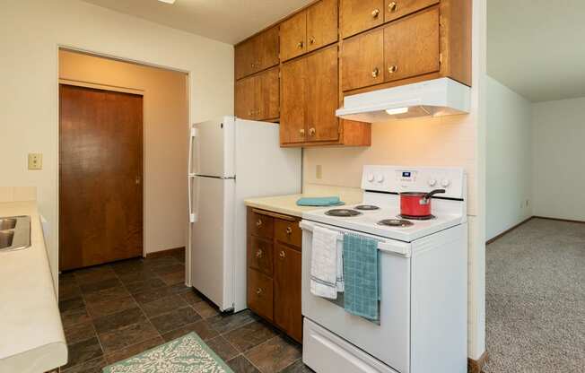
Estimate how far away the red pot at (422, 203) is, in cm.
175.5
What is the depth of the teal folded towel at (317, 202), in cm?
239.1
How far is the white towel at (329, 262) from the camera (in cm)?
168.3
